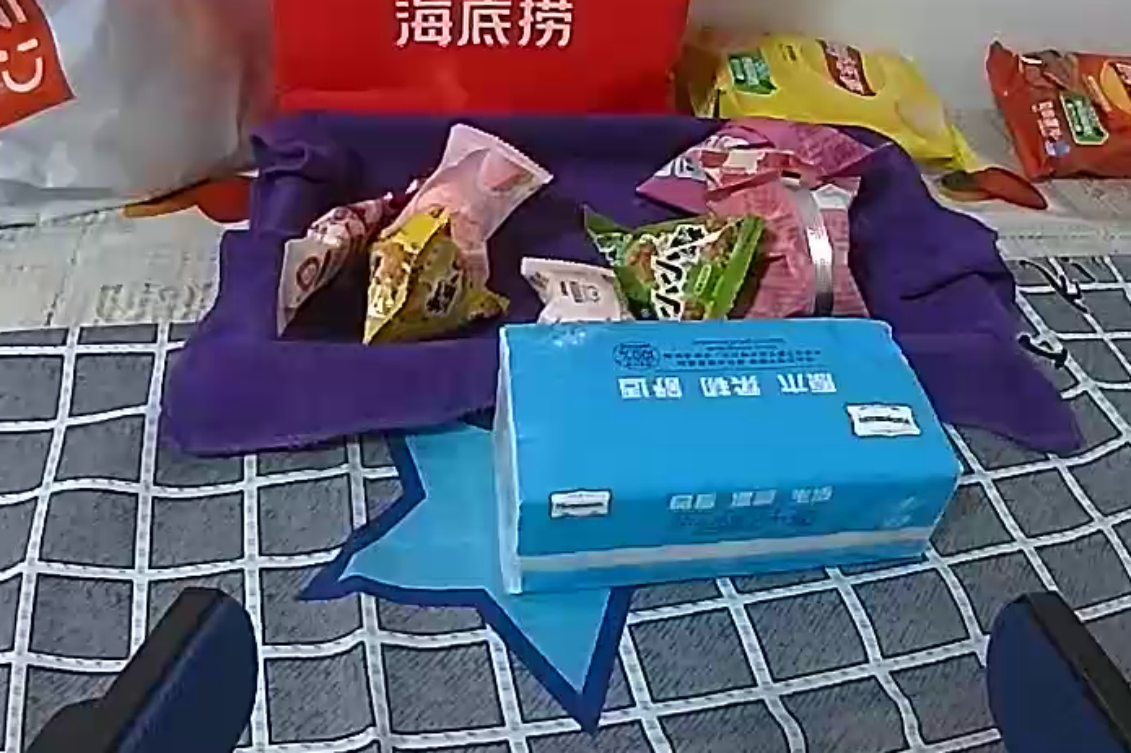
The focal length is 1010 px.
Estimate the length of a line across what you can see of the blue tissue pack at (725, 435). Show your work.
Physical size ≈ 9.2 cm
Edges: (722, 321), (729, 573)
Size in pixels = √((729 - 722)² + (573 - 321)²) = 252 px
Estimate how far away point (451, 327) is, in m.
0.43
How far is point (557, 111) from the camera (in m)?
0.56
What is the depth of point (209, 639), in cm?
9.8
